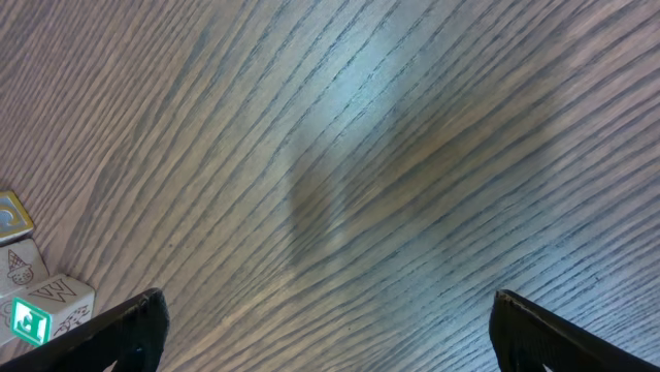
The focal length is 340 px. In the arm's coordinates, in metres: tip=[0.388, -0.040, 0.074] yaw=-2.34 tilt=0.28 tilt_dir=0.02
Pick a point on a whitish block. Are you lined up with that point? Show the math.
Whitish block: at (24, 272)
Where the gripper would land: (360, 215)
Error right in the image ~ -0.226 m
Error up in the image ~ -0.054 m
Image right, in the arm's axes = (cos(yaw), sin(yaw)) = (cos(-2.34), sin(-2.34)) = (-0.696, -0.718)
Image up, in the arm's axes = (-sin(yaw), cos(yaw)) = (0.718, -0.696)
Move = error right * image right + error up * image up = -0.226 * (-0.696, -0.718) + (-0.054) * (0.718, -0.696) = (0.119, 0.200) m
Goal = tip + move = (0.388, -0.040) + (0.119, 0.200) = (0.507, 0.160) m
Distance to move = sqrt(0.119**2 + 0.200**2) = 0.233 m
Lined up (within 0.02 m)? 0.233 >= 0.02, so no
